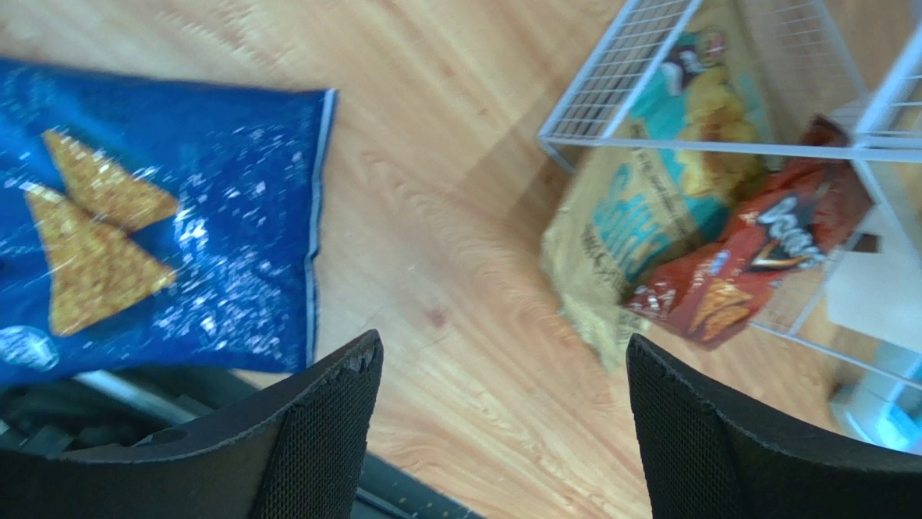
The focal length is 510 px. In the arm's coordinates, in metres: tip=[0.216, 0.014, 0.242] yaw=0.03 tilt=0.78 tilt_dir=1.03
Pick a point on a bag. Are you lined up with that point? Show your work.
Bag: at (161, 173)
Going straight down, the gripper lands at: (346, 232)
Offset right in the picture ≈ -0.099 m
Offset up in the picture ≈ 0.043 m
Picture right, in the arm's axes = (cos(yaw), sin(yaw)) = (cos(0.03), sin(0.03)) = (1.000, 0.030)
Picture up, in the arm's axes = (-sin(yaw), cos(yaw)) = (-0.030, 1.000)
Move = offset right * picture right + offset up * picture up = -0.099 * (1.000, 0.030) + 0.043 * (-0.030, 1.000) = (-0.100, 0.040) m
Goal = tip + move = (0.216, 0.014) + (-0.100, 0.040) = (0.116, 0.054) m
Distance to move = sqrt((-0.100)^2 + 0.040^2) = 0.108 m
Lined up (within 0.02 m)? 0.108 >= 0.02, so no
